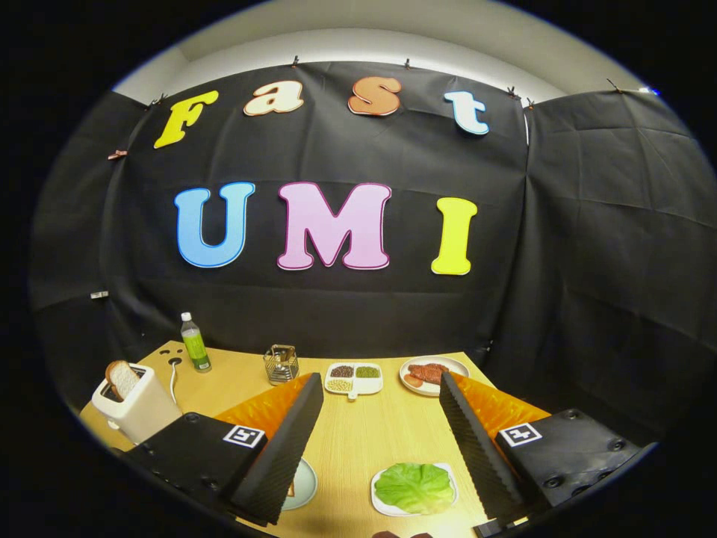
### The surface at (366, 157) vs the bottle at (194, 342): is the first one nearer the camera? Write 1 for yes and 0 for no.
0

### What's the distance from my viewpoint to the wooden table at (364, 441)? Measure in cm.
Somewhere near 37.2 cm.

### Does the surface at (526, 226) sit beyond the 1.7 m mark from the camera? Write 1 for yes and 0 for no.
0

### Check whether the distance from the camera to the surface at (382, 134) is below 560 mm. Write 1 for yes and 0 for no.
0

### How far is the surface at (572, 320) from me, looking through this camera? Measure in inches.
23.6 in from the camera.

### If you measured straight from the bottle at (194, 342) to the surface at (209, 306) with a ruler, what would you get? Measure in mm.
I'd say 221 mm.

